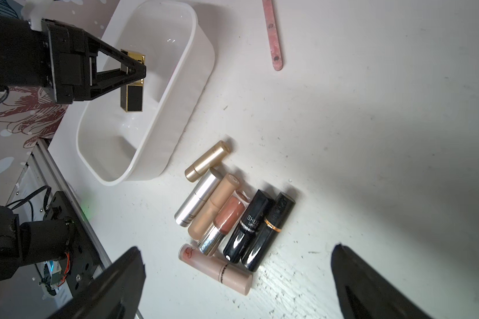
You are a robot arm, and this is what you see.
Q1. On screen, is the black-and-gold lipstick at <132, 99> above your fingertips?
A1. yes

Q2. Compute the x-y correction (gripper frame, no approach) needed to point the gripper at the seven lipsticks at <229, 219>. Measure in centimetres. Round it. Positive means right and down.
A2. [-1, 8]

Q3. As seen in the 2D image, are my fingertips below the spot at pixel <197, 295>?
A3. no

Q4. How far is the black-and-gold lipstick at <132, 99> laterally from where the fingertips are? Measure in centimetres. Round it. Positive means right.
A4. -15

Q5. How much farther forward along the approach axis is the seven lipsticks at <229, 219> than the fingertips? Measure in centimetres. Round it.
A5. 10

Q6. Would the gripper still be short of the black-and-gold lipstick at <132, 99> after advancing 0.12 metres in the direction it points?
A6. yes

